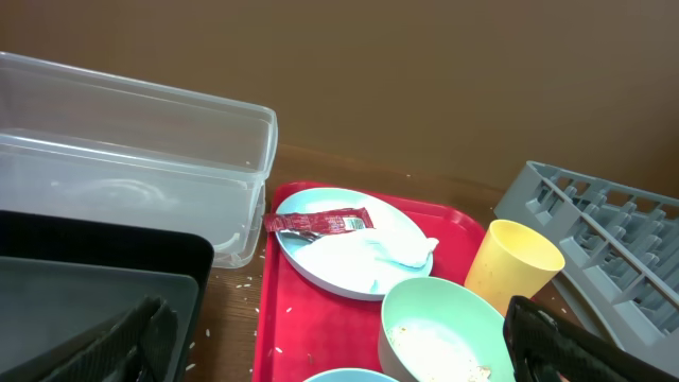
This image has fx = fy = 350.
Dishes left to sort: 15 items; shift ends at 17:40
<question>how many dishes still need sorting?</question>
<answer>There are 15 items left to sort.</answer>
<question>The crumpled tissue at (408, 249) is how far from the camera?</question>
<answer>It's roughly 398 mm from the lens.</answer>
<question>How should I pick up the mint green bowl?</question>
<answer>Pinch it by the rim and keep it level so the crumbs inside don't spill.</answer>
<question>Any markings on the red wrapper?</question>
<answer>Yes, it has a barcode on a white patch near one end.</answer>
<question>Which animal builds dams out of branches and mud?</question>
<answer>Beavers build dams from branches and mud.</answer>
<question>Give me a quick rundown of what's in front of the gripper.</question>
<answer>A red tray on a dark wooden table holds a pale plate with a wrapper and tissue, a mint green bowl and a yellow cup. A clear plastic container and a black bin are on the left, and a grey slotted rack is on the right. Small white crumbs are scattered on the table and tray.</answer>
